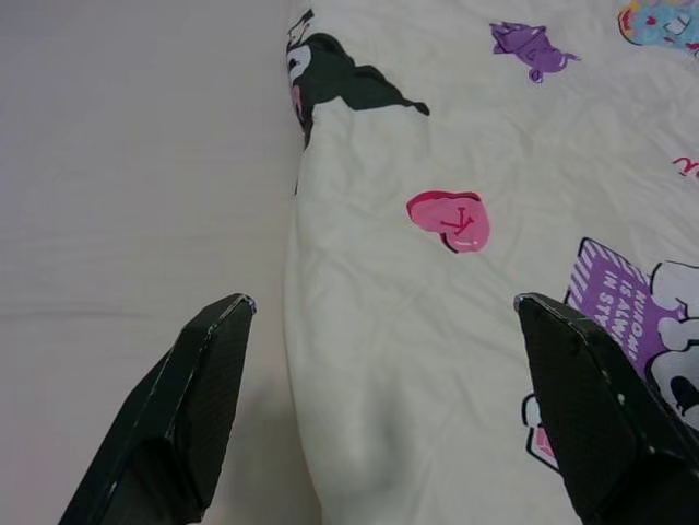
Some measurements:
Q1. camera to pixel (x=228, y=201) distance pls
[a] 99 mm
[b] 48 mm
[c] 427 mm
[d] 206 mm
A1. c

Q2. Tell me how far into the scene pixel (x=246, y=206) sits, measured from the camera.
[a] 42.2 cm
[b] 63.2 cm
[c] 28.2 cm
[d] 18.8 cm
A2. a

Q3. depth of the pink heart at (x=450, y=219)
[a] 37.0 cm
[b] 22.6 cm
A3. a

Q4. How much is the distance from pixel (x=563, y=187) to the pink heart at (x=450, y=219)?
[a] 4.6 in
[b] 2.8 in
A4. a

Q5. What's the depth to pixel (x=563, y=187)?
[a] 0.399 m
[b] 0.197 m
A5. a

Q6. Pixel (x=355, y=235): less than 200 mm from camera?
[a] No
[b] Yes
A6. a

